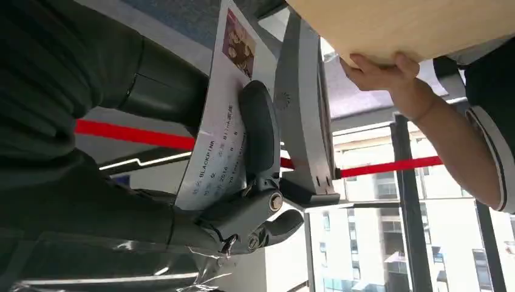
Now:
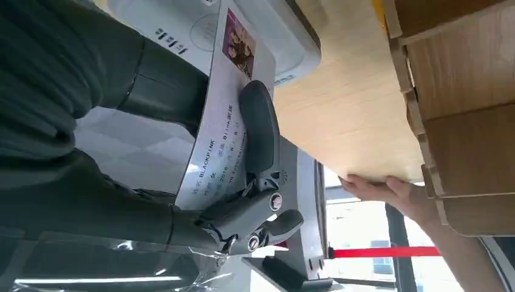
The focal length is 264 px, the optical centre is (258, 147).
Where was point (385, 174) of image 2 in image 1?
[394, 55]
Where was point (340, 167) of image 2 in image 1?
[343, 46]
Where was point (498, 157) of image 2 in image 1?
out of view
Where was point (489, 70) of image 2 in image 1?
out of view
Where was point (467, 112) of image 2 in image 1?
out of view
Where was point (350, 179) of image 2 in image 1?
[355, 65]
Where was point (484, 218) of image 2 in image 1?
out of view
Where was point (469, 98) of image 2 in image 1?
out of view
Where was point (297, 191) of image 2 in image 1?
[301, 112]
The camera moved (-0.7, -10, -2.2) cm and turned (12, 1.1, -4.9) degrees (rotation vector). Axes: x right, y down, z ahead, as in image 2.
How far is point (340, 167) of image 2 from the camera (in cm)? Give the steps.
Same point in image 1: (343, 46)
Lens distortion: small
Corrected for the turn = (343, 46) rotated by (-12, -1.1, 4.9) degrees = (339, 113)
Shift in y = 113 - 167 = -54 px
Pixels from centre = 113 - 147 = -34 px
Depth = (focal length * move down - pixels from centre * move ahead) / shift = (264 * (-10) - (-34) * (-2.2)) / (-54) = (-2640 - 74.8) / (-54) = -2714.8 / (-54) = 50.3 cm
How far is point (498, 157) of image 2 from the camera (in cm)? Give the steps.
Same point in image 1: out of view, so can't triangulate
Depth: about 14.3 cm
